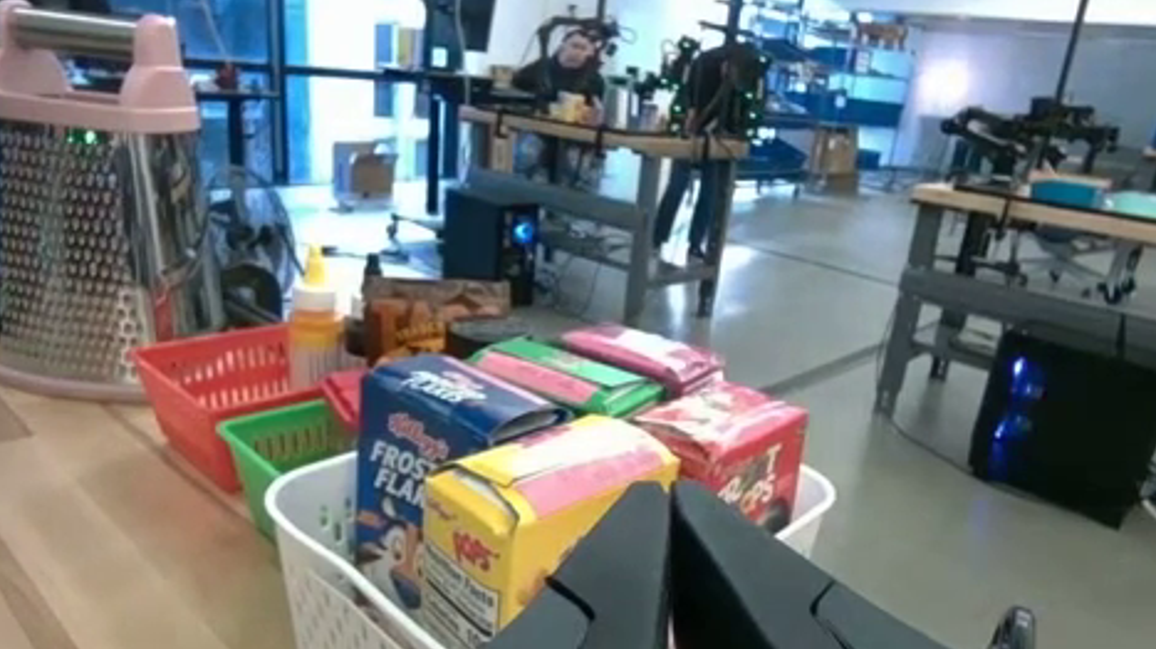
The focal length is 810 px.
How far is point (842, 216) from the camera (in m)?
4.021
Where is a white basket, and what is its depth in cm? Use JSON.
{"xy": [367, 642], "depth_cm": 25.3}
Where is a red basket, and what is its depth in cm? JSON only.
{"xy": [219, 377], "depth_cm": 50.2}
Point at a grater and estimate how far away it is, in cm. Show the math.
Pixel: (107, 288)
Endpoints: (99, 19), (106, 398)
Size in pixels = √((106 − 99)² + (398 − 19)²) = 379 px
Real size ≈ 25.0 cm
Distance = focal length × real size ÷ size in pixels = 810 × 25.0 ÷ 379 = 53.4 cm
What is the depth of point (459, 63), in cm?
320.1
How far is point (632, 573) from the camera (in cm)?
7.7
